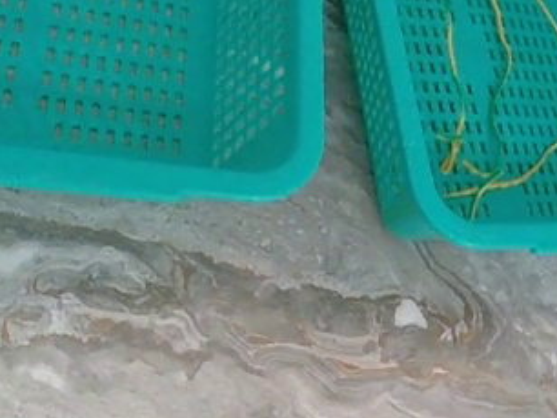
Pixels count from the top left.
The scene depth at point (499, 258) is 45.5 cm.
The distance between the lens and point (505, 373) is 42.8 cm.
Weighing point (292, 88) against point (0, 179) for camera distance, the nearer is point (0, 179).
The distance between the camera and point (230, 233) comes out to 40.8 cm.
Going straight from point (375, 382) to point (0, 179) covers 22.9 cm.
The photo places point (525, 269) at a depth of 45.9 cm.
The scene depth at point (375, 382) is 40.2 cm.
